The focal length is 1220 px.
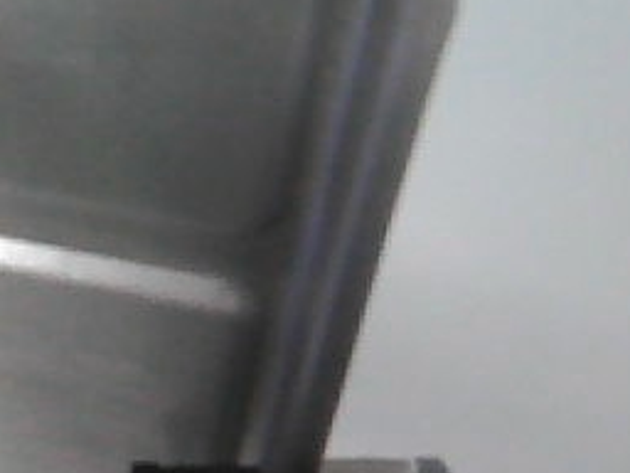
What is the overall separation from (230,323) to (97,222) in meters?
0.016

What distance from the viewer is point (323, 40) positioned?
10.3 cm

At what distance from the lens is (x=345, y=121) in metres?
0.104

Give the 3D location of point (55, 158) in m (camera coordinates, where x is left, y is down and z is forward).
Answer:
(0.023, -0.007, 0.108)

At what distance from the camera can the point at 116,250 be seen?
0.113 m

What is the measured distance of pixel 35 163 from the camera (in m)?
0.109

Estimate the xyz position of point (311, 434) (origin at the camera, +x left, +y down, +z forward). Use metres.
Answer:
(0.000, 0.019, 0.115)

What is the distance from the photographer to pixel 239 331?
11.5cm

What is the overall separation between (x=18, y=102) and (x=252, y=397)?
0.036m

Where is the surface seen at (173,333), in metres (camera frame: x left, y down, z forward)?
(0.013, 0.009, 0.115)

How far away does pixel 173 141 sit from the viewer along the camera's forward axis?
107mm

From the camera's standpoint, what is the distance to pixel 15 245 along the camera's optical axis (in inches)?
4.45

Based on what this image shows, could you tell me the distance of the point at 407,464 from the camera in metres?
0.114

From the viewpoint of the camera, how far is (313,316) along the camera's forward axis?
0.112m
